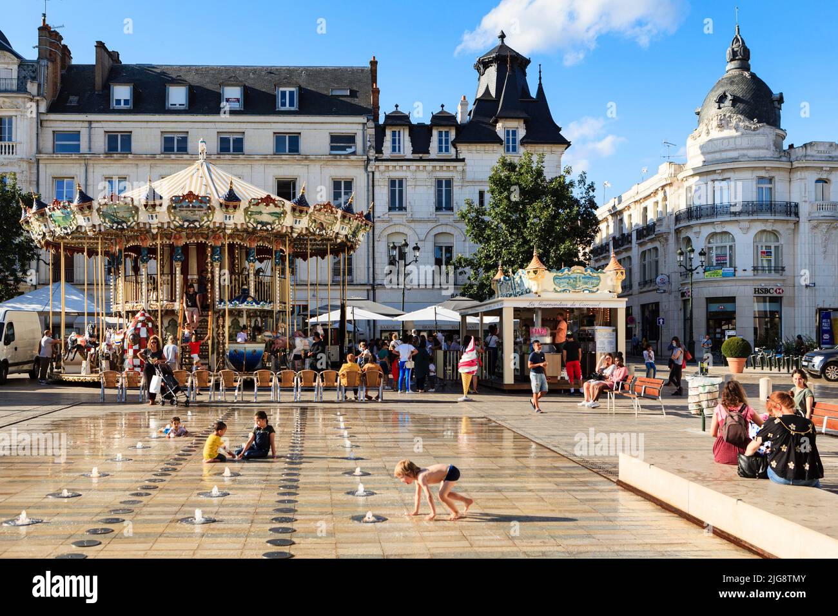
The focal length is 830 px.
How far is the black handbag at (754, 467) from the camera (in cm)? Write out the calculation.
Endpoints: (737, 465), (768, 465)
True size: about 32.3 cm
Size in pixels = 768 - 737 = 31 px
Distance = focal length * true size / size in pixels = 830 * 32.3 / 31 = 864.8 cm
